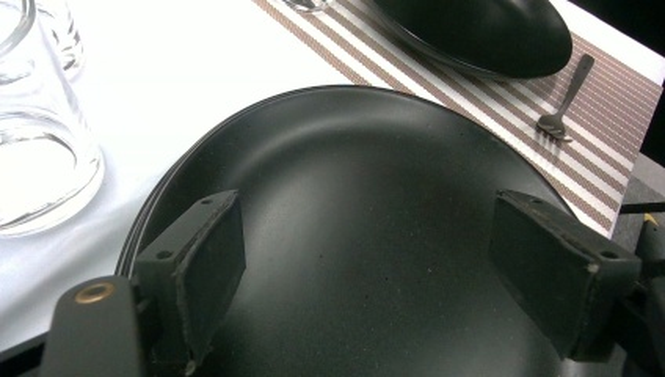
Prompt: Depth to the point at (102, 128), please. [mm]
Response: Approximately 183 millimeters.

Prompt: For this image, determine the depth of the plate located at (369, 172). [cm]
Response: Approximately 18.8 centimeters.

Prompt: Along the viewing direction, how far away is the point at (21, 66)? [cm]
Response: Approximately 10.6 centimeters.

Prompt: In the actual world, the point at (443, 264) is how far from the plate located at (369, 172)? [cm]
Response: Approximately 6.1 centimeters.

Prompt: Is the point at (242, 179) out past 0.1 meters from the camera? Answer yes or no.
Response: Yes.

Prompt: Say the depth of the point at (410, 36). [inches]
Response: Approximately 9.9 inches.

